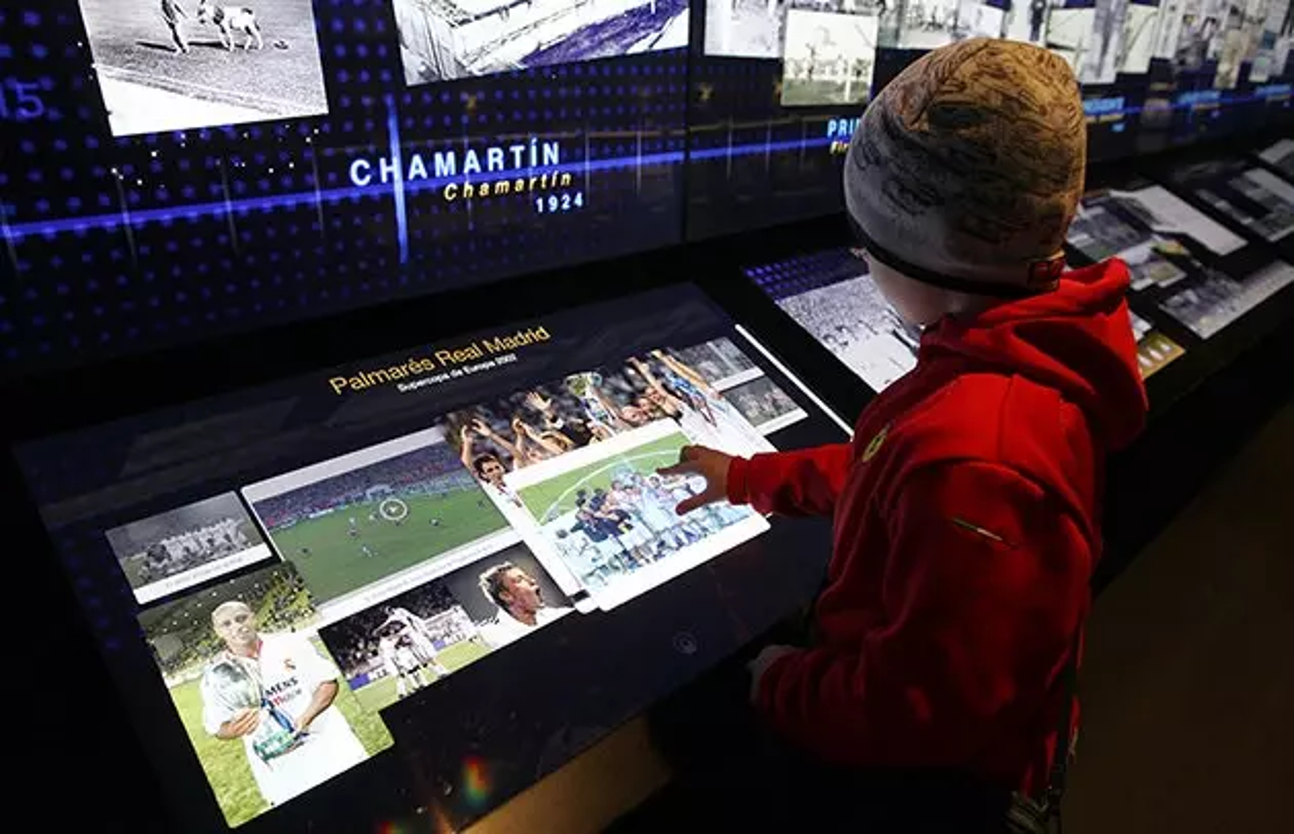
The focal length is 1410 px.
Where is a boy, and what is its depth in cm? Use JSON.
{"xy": [956, 446], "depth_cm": 114.7}
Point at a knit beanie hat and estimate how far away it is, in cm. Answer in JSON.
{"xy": [972, 169], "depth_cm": 115.2}
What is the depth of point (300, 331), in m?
1.60
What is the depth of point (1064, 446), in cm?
118.5
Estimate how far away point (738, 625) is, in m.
1.45
